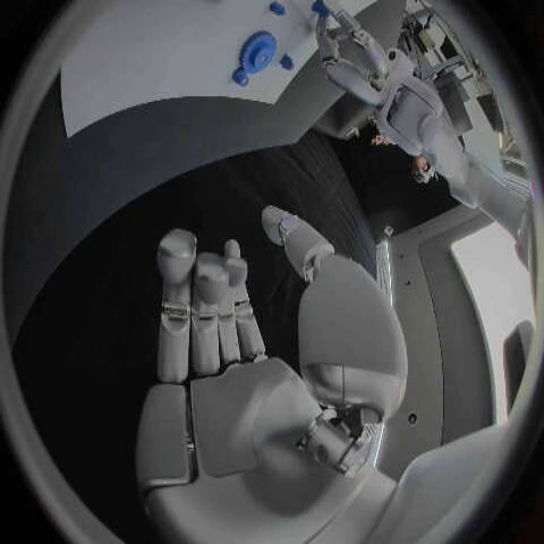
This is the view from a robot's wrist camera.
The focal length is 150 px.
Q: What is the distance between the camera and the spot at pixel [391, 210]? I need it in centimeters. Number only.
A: 265.7
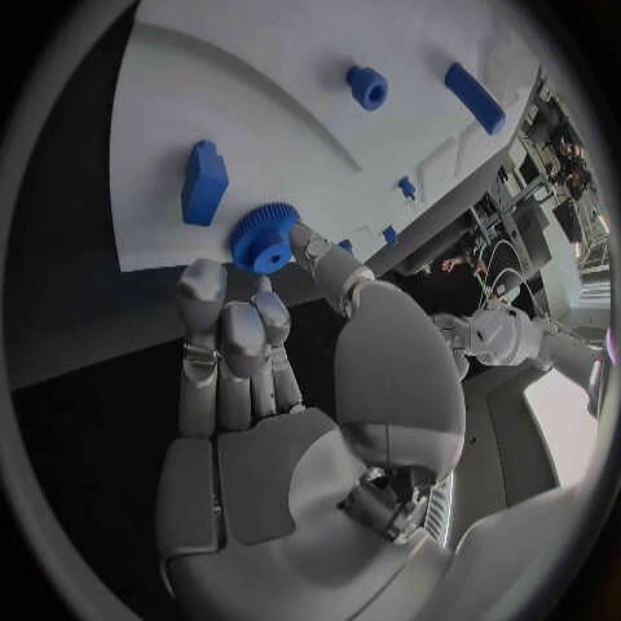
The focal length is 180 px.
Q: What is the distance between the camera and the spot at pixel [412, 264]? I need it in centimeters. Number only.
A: 136.1
